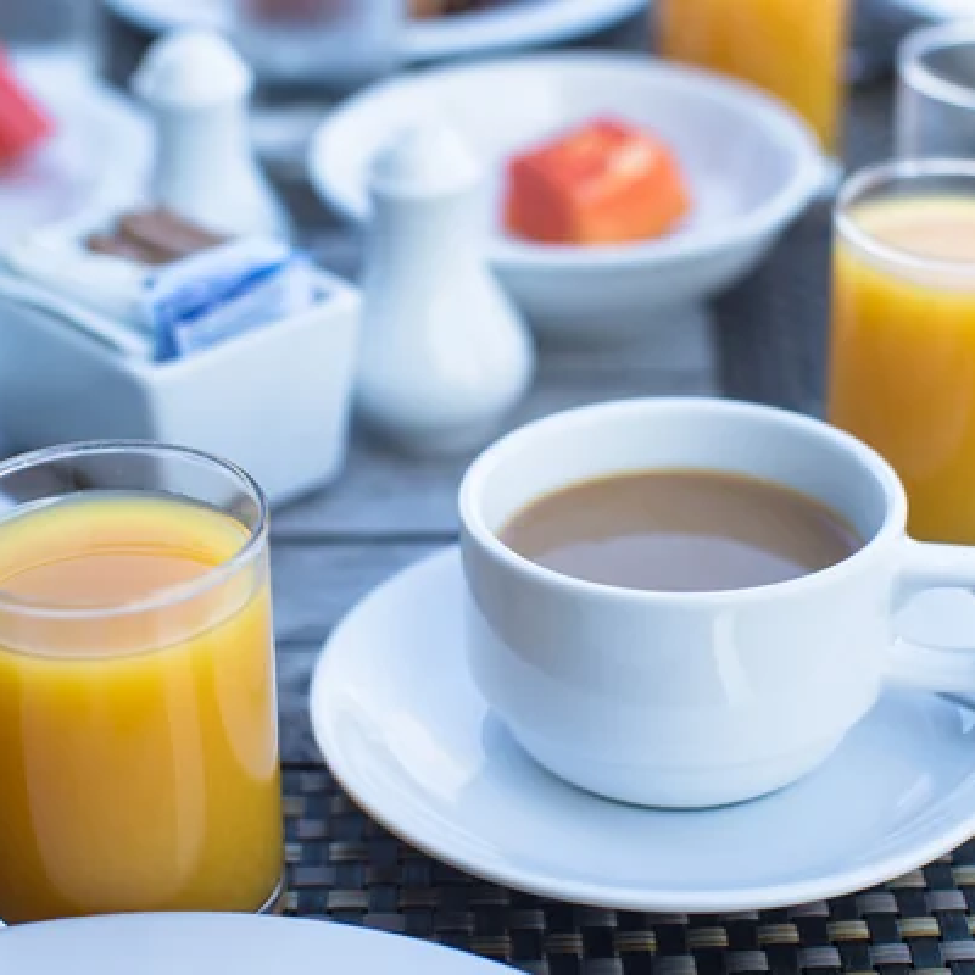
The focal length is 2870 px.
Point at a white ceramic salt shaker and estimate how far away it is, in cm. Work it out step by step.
Location: (435, 303)
Edge pixels: (420, 127), (447, 452)
Size in the image = √((447 - 420)² + (452 - 127)²) = 326 px
Actual size ≈ 8.6 cm
Distance from the camera = focal length · actual size / size in the image = 2870 · 8.6 / 326 = 75.7 cm
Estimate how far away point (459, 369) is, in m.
0.76
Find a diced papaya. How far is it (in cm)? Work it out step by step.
Location: (595, 188)
Edge pixels: (505, 198), (683, 179)
Size in the image = √((683 - 505)² + (198 - 179)²) = 179 px
Actual size ≈ 5.2 cm
Distance from the camera = focal length · actual size / size in the image = 2870 · 5.2 / 179 = 83.4 cm
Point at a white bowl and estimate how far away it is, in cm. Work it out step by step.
Location: (559, 96)
Edge pixels: (320, 130), (803, 208)
Size in the image = √((803 - 320)² + (208 - 130)²) = 489 px
Actual size ≈ 15.1 cm
Distance from the camera = focal length · actual size / size in the image = 2870 · 15.1 / 489 = 88.6 cm
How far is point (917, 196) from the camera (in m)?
0.75
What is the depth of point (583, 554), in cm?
62.3
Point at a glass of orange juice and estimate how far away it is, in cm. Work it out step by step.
Location: (113, 681)
Edge pixels: (84, 447), (142, 910)
Size in the image = √((142 - 84)² + (910 - 447)²) = 467 px
Actual size ≈ 9.3 cm
Distance from the camera = focal length · actual size / size in the image = 2870 · 9.3 / 467 = 57.2 cm
